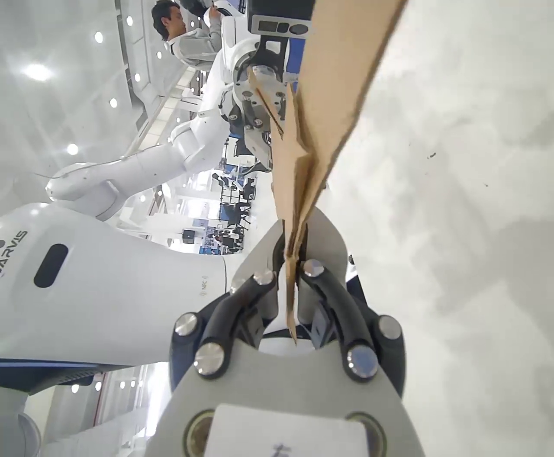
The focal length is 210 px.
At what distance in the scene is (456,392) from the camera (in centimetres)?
19.5

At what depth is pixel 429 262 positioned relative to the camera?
0.248m

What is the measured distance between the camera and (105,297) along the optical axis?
0.299m

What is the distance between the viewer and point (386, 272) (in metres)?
0.308

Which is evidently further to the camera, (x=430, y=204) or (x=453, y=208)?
(x=430, y=204)

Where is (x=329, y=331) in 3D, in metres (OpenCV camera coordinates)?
(0.017, 0.041, 0.073)

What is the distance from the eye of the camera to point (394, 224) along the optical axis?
0.997 ft

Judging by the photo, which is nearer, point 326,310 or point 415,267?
point 326,310

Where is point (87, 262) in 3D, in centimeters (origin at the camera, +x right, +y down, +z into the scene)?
(-31.1, 7.1, 30.4)

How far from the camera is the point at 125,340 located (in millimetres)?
304

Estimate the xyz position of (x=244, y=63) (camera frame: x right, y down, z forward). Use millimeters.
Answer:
(-49, -197, 258)

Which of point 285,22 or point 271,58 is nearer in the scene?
point 285,22

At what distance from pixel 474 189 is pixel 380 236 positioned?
140 mm

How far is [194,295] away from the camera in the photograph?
37.2cm

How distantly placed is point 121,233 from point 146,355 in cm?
22.7

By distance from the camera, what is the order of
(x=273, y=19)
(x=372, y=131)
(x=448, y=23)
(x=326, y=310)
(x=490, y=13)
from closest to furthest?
(x=326, y=310) < (x=273, y=19) < (x=490, y=13) < (x=448, y=23) < (x=372, y=131)

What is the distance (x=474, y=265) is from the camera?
20.2 cm

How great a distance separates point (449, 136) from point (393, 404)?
0.962 feet

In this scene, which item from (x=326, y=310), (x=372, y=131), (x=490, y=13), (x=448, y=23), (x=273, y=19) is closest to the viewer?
(x=326, y=310)

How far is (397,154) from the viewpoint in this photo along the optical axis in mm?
313

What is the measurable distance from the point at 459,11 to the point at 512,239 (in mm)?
284

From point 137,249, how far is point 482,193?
1.674ft

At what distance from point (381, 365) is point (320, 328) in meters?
0.024
